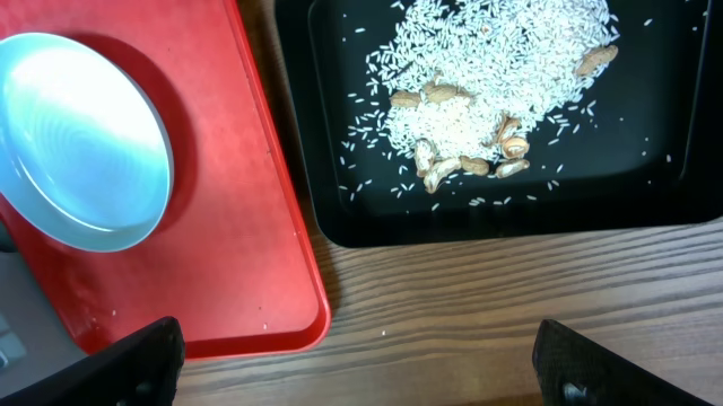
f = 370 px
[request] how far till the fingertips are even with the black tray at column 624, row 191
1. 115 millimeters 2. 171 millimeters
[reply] 2
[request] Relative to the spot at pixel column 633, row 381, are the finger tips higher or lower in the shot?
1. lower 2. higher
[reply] 2
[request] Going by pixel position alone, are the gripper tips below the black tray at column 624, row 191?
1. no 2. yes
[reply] 2
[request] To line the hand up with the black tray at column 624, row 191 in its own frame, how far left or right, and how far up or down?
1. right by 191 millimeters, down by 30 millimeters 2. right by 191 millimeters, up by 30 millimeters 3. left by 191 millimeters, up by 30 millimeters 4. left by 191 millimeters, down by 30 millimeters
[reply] 1
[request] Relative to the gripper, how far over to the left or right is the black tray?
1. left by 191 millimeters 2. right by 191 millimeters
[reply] 2
